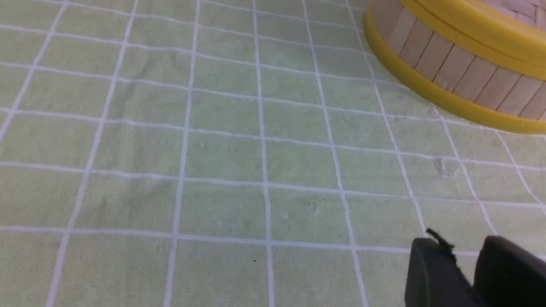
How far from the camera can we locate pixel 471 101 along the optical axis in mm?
361

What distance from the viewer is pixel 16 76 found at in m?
0.294

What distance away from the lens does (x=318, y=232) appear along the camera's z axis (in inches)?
10.24

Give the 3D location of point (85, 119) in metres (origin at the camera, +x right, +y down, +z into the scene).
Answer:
(-0.117, -0.021, 0.281)

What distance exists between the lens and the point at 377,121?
13.53 inches

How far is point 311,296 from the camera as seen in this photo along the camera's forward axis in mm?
231

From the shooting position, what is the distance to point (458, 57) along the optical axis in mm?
341

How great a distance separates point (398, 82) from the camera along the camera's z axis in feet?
1.265

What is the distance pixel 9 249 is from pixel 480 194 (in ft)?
0.959

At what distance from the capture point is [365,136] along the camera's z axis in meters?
0.328

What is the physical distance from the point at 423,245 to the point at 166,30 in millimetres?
308

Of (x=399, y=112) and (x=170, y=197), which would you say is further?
(x=399, y=112)

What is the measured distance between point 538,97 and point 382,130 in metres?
0.127

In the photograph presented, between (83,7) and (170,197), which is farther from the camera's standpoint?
(83,7)

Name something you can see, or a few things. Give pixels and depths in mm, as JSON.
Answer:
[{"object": "basket", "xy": [462, 70], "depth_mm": 346}]

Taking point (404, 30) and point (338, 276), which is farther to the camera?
point (404, 30)

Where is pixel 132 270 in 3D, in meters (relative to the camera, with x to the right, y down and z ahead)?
(-0.069, 0.058, 0.220)

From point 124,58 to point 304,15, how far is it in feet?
0.594
